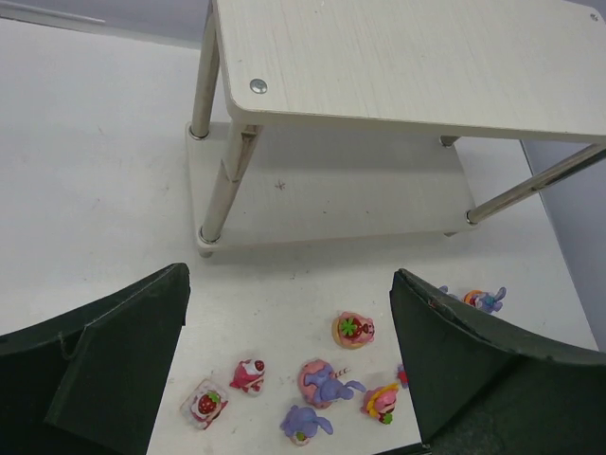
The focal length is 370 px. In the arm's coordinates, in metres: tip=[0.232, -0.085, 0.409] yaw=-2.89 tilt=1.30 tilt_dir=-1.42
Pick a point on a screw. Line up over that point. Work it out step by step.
Screw: pixel (258, 84)
Where the gripper would land: (199, 353)
Error right in the image: about -0.009 m (measured in the arm's xy plane; from this camera angle, the point appears right of the landing spot)
Error up in the image: about 0.145 m
Image right, in the arm's axes = (cos(yaw), sin(yaw)) = (cos(-2.89), sin(-2.89)) = (-0.969, -0.249)
Image up, in the arm's axes = (-sin(yaw), cos(yaw)) = (0.249, -0.969)
Move = error right * image right + error up * image up = -0.009 * (-0.969, -0.249) + 0.145 * (0.249, -0.969) = (0.045, -0.138) m
Target = tip + move = (0.232, -0.085) + (0.045, -0.138) = (0.277, -0.223) m
Distance to move = sqrt(0.045^2 + (-0.138)^2) = 0.145 m
Lined up before the move (within 0.02 m)? 0.145 >= 0.02, so no
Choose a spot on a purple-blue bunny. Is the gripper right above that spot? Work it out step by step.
Purple-blue bunny: pixel (331, 389)
Where the gripper would land: (199, 353)
Error right in the image: about 0.173 m
Error up in the image: about -0.042 m
Image right, in the arm's axes = (cos(yaw), sin(yaw)) = (cos(-2.89), sin(-2.89)) = (-0.969, -0.249)
Image up, in the arm's axes = (-sin(yaw), cos(yaw)) = (0.249, -0.969)
Move = error right * image right + error up * image up = 0.173 * (-0.969, -0.249) + (-0.042) * (0.249, -0.969) = (-0.178, -0.002) m
Target = tip + move = (0.232, -0.085) + (-0.178, -0.002) = (0.054, -0.087) m
Distance to move = sqrt((-0.178)^2 + (-0.002)^2) = 0.178 m
Lined up (within 0.02 m)? 0.178 >= 0.02, so no
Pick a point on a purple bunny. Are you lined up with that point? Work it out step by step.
Purple bunny: pixel (299, 426)
Where the gripper would land: (199, 353)
Error right in the image: about 0.127 m
Error up in the image: about -0.085 m
Image right, in the arm's axes = (cos(yaw), sin(yaw)) = (cos(-2.89), sin(-2.89)) = (-0.969, -0.249)
Image up, in the arm's axes = (-sin(yaw), cos(yaw)) = (0.249, -0.969)
Move = error right * image right + error up * image up = 0.127 * (-0.969, -0.249) + (-0.085) * (0.249, -0.969) = (-0.144, 0.051) m
Target = tip + move = (0.232, -0.085) + (-0.144, 0.051) = (0.088, -0.034) m
Distance to move = sqrt((-0.144)^2 + 0.051^2) = 0.153 m
Lined up (within 0.02 m)? 0.153 >= 0.02, so no
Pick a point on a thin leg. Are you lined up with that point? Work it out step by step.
Thin leg: pixel (242, 136)
Where the gripper would land: (199, 353)
Error right in the image: about -0.010 m (measured in the arm's xy plane; from this camera angle, the point appears right of the landing spot)
Error up in the image: about 0.134 m
Image right, in the arm's axes = (cos(yaw), sin(yaw)) = (cos(-2.89), sin(-2.89)) = (-0.969, -0.249)
Image up, in the arm's axes = (-sin(yaw), cos(yaw)) = (0.249, -0.969)
Move = error right * image right + error up * image up = -0.010 * (-0.969, -0.249) + 0.134 * (0.249, -0.969) = (0.043, -0.127) m
Target = tip + move = (0.232, -0.085) + (0.043, -0.127) = (0.275, -0.212) m
Distance to move = sqrt(0.043^2 + (-0.127)^2) = 0.134 m
Lined up (within 0.02 m)? 0.134 >= 0.02, so no
